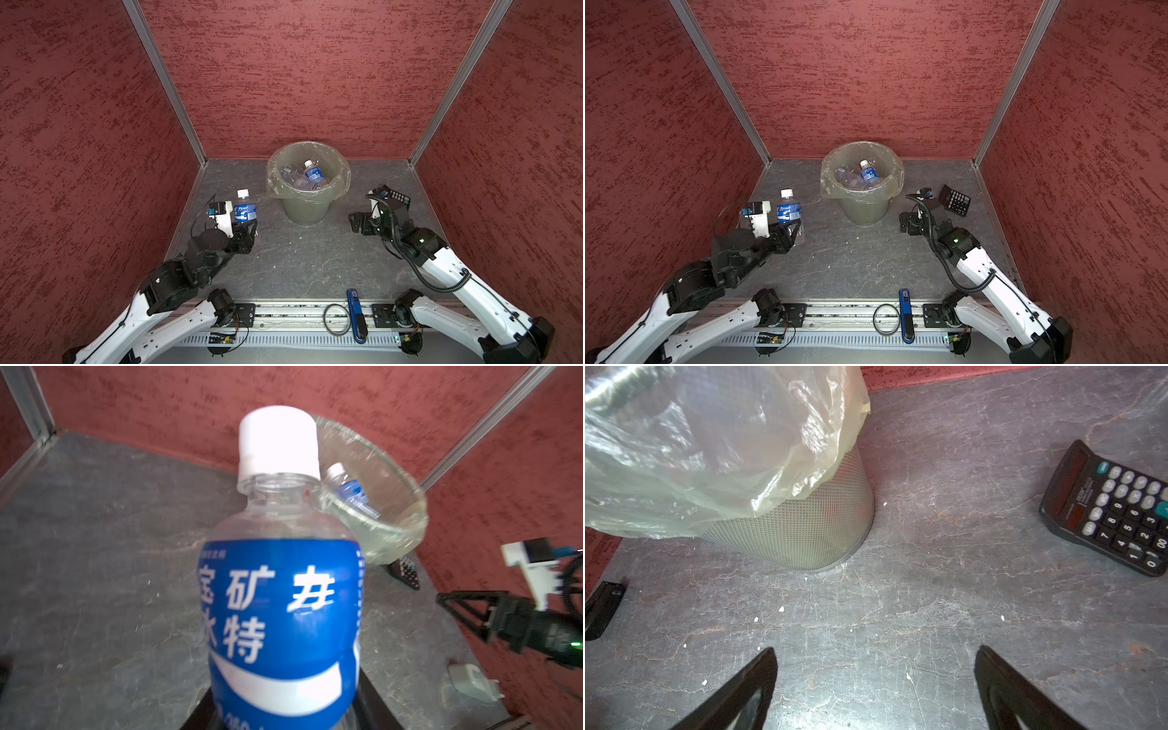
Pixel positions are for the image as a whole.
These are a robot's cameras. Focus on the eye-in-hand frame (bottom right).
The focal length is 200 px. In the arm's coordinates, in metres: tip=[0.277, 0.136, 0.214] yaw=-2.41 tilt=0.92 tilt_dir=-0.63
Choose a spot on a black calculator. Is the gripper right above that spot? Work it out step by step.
Black calculator: pixel (1109, 514)
Spot straight below the gripper: (913, 650)
Offset right in the image: about 0.249 m
Offset up in the image: about 0.144 m
Image right, in the arm's axes = (cos(yaw), sin(yaw)) = (cos(-2.41), sin(-2.41)) = (-0.744, -0.668)
Image up, in the arm's axes = (-sin(yaw), cos(yaw)) = (0.668, -0.744)
Move = offset right * image right + offset up * image up = 0.249 * (-0.744, -0.668) + 0.144 * (0.668, -0.744) = (-0.089, -0.273) m
New position = tip + move = (0.277, 0.136) + (-0.089, -0.273) = (0.188, -0.137) m
Distance to move = sqrt((-0.089)^2 + (-0.273)^2) = 0.287 m
Lined up (within 0.02 m)? 0.287 >= 0.02, so no
